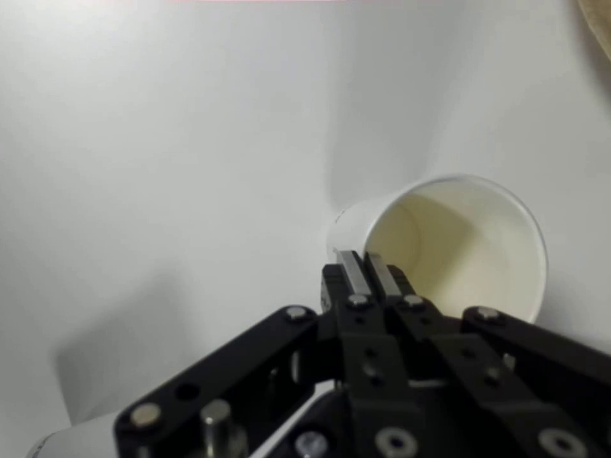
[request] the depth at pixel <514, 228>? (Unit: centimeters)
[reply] ~20 centimeters
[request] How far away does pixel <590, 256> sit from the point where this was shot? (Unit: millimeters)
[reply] ~294 millimeters
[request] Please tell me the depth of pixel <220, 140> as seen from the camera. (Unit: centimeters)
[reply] ~29 centimeters
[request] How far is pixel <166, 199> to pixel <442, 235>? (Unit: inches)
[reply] ~7 inches
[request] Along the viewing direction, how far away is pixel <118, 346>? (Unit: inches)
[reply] ~12 inches
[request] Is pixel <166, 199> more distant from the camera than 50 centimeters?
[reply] nope
